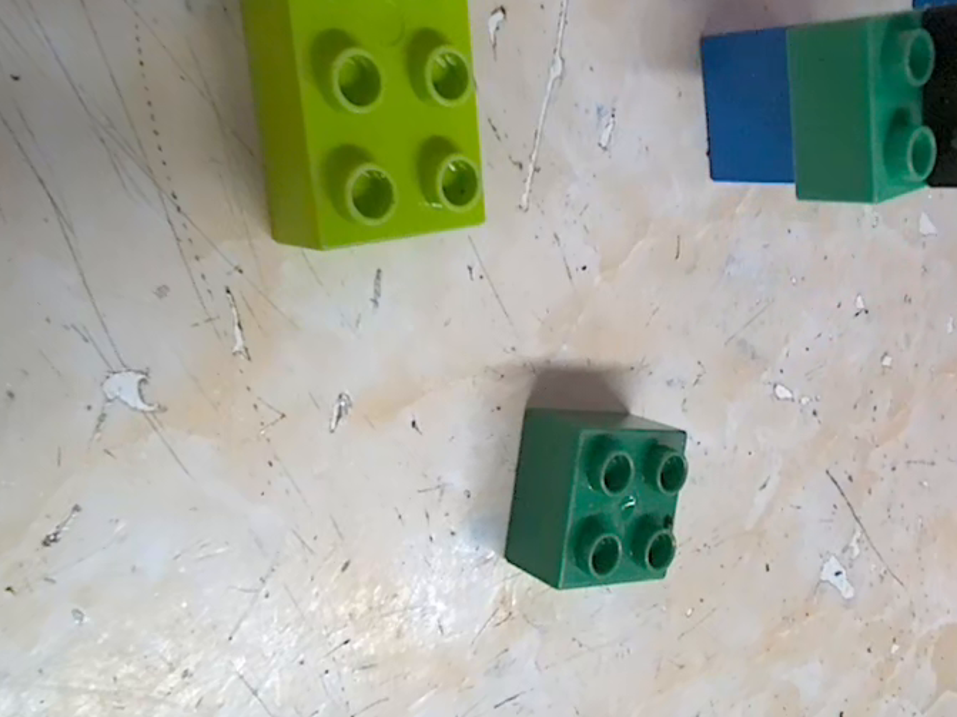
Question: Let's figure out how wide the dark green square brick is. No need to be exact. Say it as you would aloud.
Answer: Four centimetres.

